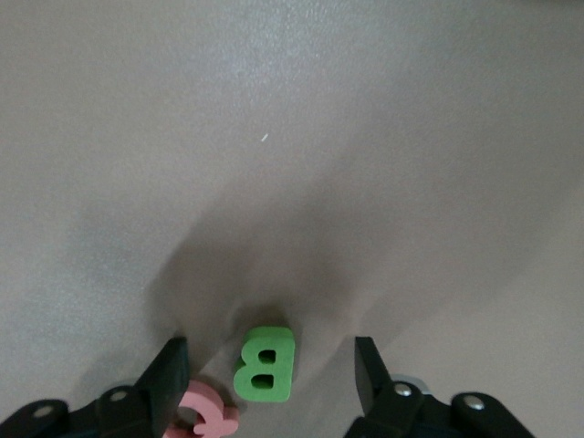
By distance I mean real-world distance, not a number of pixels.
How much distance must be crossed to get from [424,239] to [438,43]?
79mm

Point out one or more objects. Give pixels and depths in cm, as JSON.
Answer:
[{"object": "pink letter", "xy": [210, 414], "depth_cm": 15.0}]

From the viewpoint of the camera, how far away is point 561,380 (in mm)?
173

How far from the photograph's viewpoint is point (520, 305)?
16.3 centimetres

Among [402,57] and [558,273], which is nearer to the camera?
[402,57]

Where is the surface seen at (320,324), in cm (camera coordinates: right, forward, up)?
(1.2, 15.6, -4.6)

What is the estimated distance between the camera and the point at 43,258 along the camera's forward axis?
0.455 feet

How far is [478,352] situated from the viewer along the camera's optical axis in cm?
16.6

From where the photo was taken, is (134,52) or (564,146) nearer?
(134,52)

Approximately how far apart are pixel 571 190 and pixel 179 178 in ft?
0.552

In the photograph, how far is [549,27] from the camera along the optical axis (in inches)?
5.52

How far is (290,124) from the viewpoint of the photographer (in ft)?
0.453

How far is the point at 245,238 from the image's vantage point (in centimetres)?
14.5

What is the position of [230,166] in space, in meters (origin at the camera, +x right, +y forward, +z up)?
(-0.025, 0.139, 0.021)

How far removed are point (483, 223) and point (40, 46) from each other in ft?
0.611

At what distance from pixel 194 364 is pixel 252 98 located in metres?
0.115

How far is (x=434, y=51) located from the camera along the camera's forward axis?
0.138m
